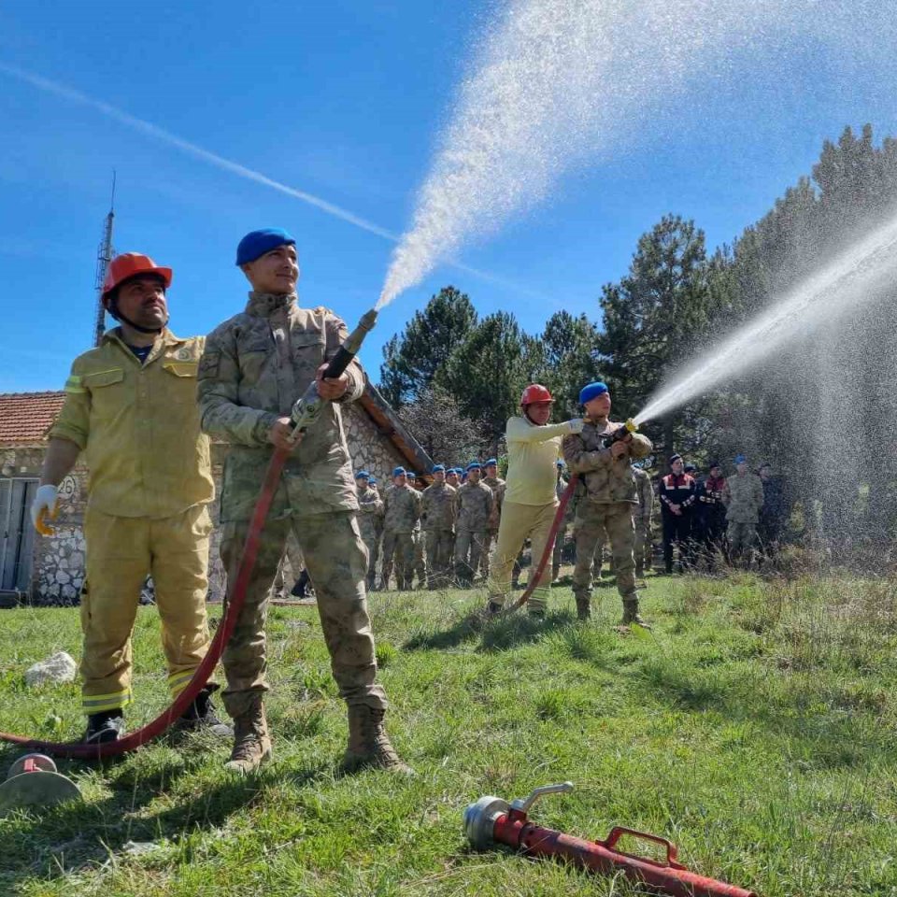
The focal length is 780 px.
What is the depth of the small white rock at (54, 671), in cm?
530.5
